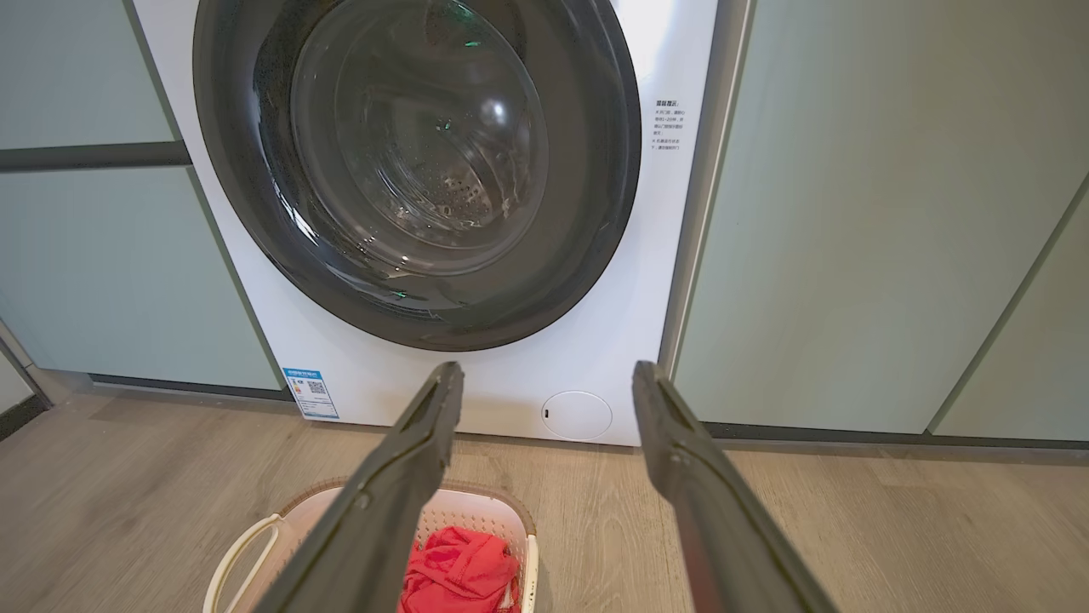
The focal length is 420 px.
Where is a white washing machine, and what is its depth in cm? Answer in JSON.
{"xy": [440, 143], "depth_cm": 48.5}
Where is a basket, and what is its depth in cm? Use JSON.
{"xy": [470, 507], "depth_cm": 49.8}
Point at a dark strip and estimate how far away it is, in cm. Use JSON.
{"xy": [133, 154], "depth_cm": 52.1}
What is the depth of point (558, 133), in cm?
43.0
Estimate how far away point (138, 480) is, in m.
0.676
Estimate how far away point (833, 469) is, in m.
0.687
